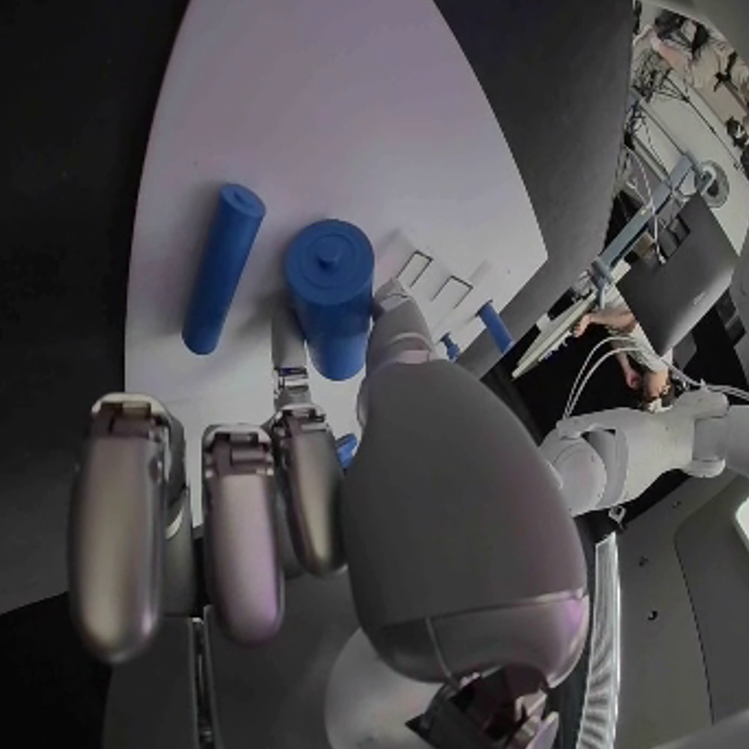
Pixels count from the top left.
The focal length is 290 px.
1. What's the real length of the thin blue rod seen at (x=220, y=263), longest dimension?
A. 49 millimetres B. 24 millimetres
A
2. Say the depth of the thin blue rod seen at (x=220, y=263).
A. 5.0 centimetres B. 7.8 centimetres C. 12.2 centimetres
B
